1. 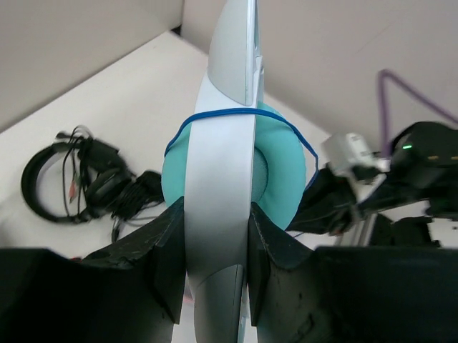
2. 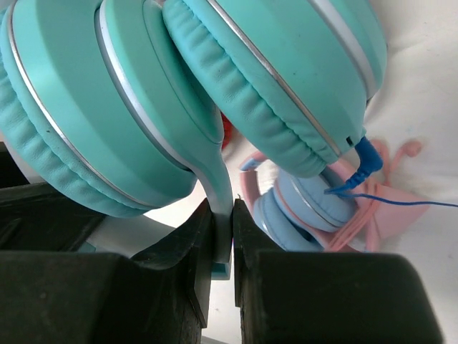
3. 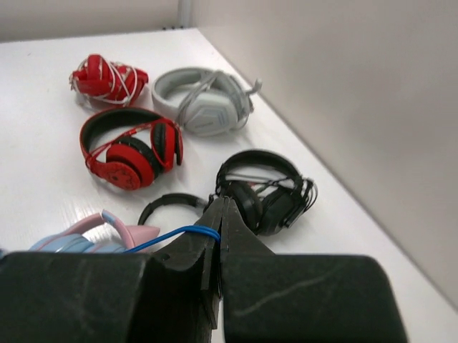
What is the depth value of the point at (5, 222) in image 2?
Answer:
About 10.3 centimetres.
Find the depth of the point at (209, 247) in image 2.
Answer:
About 11.5 centimetres.
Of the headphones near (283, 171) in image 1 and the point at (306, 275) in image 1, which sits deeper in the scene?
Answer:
The headphones near (283, 171) in image 1.
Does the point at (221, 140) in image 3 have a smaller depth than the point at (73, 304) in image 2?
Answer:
No.
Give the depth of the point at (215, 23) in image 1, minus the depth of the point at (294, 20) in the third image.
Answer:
22.3 centimetres.
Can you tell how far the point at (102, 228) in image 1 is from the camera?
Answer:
About 51.4 centimetres.
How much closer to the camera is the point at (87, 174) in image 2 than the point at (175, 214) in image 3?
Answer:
38.7 centimetres.
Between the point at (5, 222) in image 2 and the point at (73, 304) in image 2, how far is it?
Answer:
About 10.0 centimetres.
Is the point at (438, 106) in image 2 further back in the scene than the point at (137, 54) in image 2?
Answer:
Yes.
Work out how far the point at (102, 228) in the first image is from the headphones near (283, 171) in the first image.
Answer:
About 46.6 centimetres.
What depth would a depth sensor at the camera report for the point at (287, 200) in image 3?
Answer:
About 45.9 centimetres.
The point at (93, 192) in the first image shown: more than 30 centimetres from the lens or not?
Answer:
Yes.
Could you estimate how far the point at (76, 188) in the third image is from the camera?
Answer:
About 45.6 centimetres.
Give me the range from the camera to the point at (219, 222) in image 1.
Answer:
About 11.6 centimetres.
